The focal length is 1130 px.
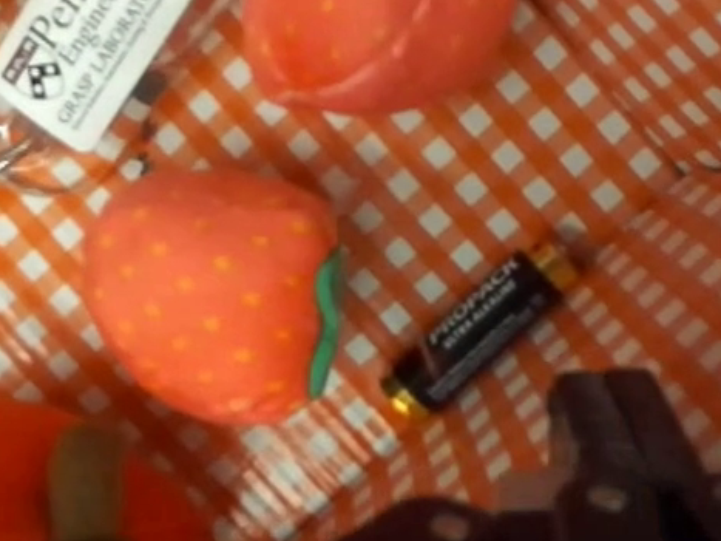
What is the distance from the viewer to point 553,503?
126 millimetres

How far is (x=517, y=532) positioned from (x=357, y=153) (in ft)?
0.469

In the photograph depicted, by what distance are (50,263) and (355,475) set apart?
0.087 meters

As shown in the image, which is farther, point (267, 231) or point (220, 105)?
point (220, 105)

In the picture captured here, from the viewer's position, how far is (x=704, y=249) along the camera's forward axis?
0.215 m

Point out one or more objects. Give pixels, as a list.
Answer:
- bottle (116, 14)

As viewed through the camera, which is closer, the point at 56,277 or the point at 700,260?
the point at 700,260

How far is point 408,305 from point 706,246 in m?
0.072

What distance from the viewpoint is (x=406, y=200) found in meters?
0.258

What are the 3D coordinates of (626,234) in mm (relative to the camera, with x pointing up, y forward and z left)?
(8, 251, -59)

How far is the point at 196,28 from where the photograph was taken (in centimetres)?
25.1

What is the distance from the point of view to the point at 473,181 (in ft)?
0.840

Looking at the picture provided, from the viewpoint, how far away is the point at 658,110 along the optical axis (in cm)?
23.7

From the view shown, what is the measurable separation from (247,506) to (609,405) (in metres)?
0.136

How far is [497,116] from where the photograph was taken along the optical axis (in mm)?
254

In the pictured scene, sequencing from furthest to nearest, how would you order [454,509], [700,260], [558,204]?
[558,204] → [700,260] → [454,509]

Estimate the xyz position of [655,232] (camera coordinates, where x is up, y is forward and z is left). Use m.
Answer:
(0.008, 0.238, -0.062)

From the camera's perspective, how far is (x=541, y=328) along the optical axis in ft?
0.801
